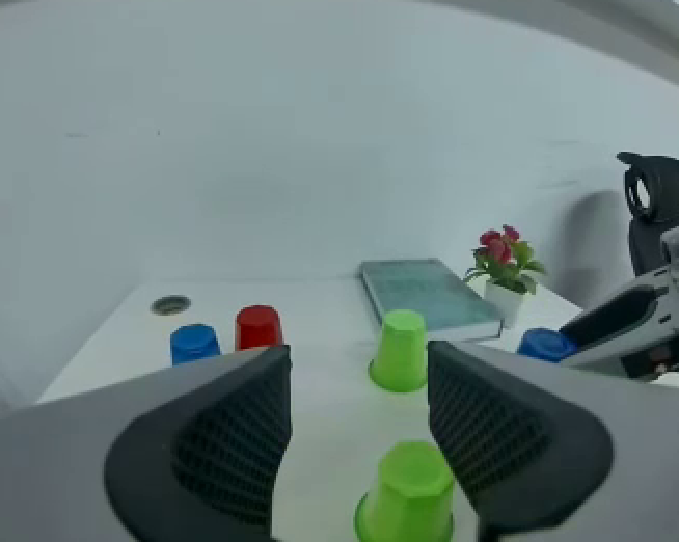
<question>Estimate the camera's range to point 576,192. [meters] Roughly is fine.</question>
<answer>0.67 meters</answer>
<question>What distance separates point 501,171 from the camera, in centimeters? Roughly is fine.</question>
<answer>61 centimeters</answer>
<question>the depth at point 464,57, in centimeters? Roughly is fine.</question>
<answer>50 centimeters</answer>
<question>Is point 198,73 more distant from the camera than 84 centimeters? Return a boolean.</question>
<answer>False</answer>
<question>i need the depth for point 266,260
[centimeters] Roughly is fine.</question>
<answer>61 centimeters</answer>
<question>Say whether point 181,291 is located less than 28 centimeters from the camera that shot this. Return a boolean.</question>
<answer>False</answer>
